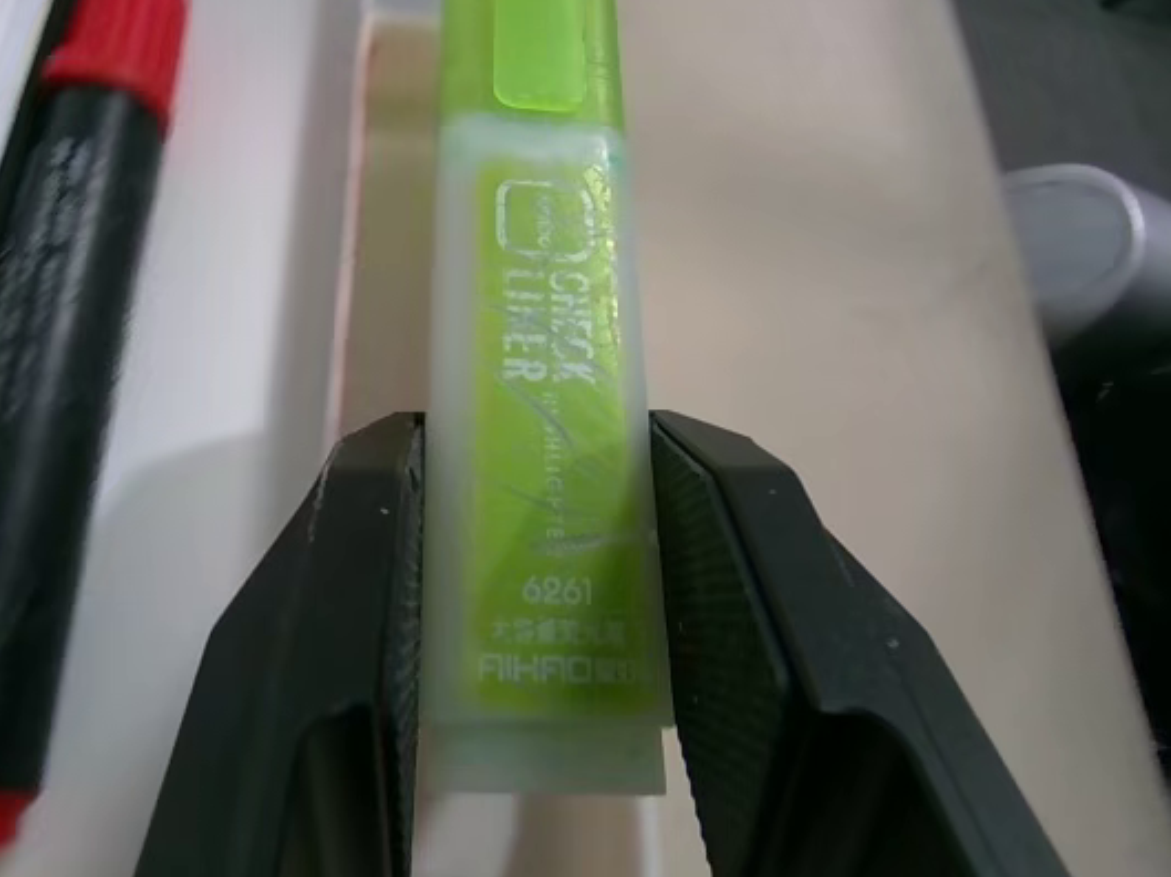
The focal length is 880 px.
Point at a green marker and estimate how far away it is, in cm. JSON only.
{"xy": [543, 331], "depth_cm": 9.2}
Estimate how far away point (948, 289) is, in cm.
16.6
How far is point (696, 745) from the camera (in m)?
0.07
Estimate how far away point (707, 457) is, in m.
0.08
